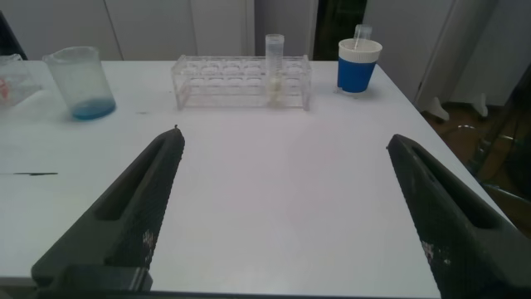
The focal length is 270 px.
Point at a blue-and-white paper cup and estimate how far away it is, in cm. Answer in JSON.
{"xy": [358, 59], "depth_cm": 47.9}
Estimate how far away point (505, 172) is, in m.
1.323
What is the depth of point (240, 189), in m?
0.335
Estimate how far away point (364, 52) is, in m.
0.469
